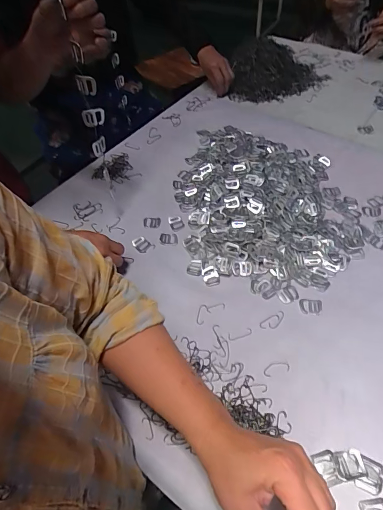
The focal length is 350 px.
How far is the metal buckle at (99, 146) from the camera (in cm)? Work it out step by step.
Edges: (100, 136), (100, 156)
Real size ~ 3.3 cm
Size in the image = 156 - 136 = 20 px
Depth = focal length * real size / size in the image = 350 * 3.3 / 20 = 57.8 cm
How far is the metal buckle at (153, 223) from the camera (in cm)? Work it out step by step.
Edges: (143, 223), (160, 223)
Real size ~ 3.4 cm
Size in the image = 160 - 143 = 17 px
Depth = focal length * real size / size in the image = 350 * 3.4 / 17 = 70.0 cm
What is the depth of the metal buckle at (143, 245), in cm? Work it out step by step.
Edges: (134, 239), (146, 252)
Real size ~ 3.2 cm
Size in the image = sqrt((146 - 134)**2 + (252 - 239)**2) = 18 px
Depth = focal length * real size / size in the image = 350 * 3.2 / 18 = 62.2 cm
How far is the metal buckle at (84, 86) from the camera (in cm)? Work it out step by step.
Edges: (76, 85), (96, 85)
Real size ~ 2.8 cm
Size in the image = 96 - 76 = 20 px
Depth = focal length * real size / size in the image = 350 * 2.8 / 20 = 49.0 cm
